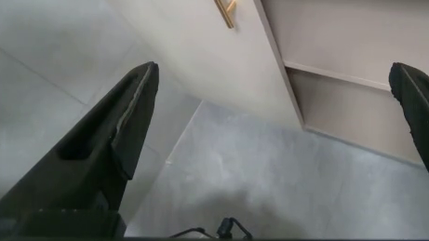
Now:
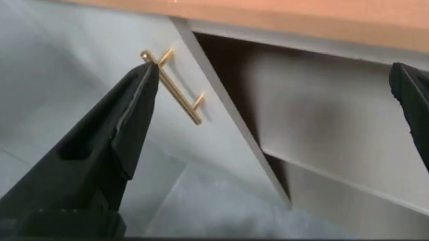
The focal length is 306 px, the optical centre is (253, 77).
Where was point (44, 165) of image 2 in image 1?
on the gripper
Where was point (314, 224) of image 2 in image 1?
[323, 146]
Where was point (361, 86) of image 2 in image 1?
[372, 3]
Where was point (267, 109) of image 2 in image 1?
[285, 29]
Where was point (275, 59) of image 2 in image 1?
out of view
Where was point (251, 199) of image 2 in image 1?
[264, 129]
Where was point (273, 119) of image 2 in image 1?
[291, 37]
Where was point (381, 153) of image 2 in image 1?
[393, 56]
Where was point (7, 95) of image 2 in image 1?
[40, 20]
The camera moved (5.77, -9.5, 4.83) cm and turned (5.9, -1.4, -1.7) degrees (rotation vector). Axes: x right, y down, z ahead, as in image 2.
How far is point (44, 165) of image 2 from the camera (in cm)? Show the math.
Match in image 1: it moves with the camera, so can't triangulate
Depth by eye ≈ 7.2 cm
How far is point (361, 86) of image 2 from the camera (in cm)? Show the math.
Match in image 1: (372, 3)
Lens distortion: small
Without the rotation = (372, 3) rotated by (-5.9, 1.4, 1.7) degrees = (380, 39)
Disparity in y = 39 − 86 = -47 px
Pixels from centre = 39 − 77 = -38 px
Depth = (focal length × move down − pixels from centre × move ahead) / disparity = (306 × (-9.5) − (-38) × 4.83) / (-47) = (-2907 − (-183.54)) / (-47) = -2723.46 / (-47) = 57.9 cm
